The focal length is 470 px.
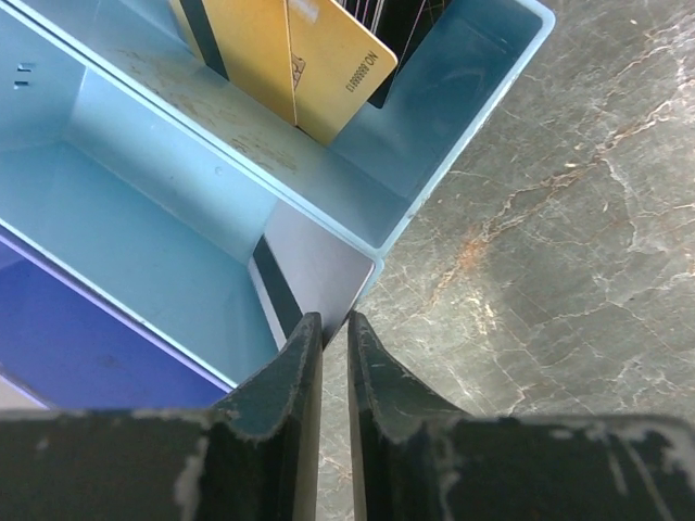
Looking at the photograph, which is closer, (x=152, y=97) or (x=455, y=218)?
(x=152, y=97)

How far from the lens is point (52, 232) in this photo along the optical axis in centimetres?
17.1

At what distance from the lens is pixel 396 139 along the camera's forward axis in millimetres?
188

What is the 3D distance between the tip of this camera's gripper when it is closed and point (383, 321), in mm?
81

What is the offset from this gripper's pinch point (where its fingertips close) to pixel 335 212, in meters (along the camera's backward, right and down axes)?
(0.013, 0.000, -0.033)

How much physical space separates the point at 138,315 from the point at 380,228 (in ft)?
0.302

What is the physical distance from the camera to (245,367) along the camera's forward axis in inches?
6.77

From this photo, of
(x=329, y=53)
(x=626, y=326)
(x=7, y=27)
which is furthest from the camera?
(x=626, y=326)

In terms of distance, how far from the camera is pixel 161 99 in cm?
13.2

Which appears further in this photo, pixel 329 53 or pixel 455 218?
pixel 455 218

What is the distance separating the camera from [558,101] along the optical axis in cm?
17.5

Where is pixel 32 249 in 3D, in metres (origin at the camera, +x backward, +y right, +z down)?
(-0.169, -0.116, -0.004)

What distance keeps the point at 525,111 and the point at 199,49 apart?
0.409 ft

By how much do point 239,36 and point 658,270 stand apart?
7.09 inches

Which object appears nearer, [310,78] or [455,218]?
[310,78]

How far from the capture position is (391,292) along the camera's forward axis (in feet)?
0.723

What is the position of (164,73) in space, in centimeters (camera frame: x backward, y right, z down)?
(-14.9, -5.9, -6.0)

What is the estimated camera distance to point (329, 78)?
142 mm

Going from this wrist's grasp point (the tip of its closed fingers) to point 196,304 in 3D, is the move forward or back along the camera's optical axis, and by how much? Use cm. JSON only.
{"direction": "forward", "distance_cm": 3.6}

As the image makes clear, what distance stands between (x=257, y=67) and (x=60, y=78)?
0.099m

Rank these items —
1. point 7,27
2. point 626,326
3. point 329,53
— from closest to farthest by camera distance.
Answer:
1. point 329,53
2. point 7,27
3. point 626,326

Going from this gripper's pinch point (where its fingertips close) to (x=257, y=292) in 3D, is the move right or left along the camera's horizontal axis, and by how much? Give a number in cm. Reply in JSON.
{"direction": "left", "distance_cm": 3.6}

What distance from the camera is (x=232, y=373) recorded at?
0.546ft

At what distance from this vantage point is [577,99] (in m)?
0.173

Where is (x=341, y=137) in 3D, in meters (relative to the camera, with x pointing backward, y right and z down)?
(-0.191, -0.003, -0.050)

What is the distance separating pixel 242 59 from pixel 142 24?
50mm

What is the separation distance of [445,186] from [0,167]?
178 mm
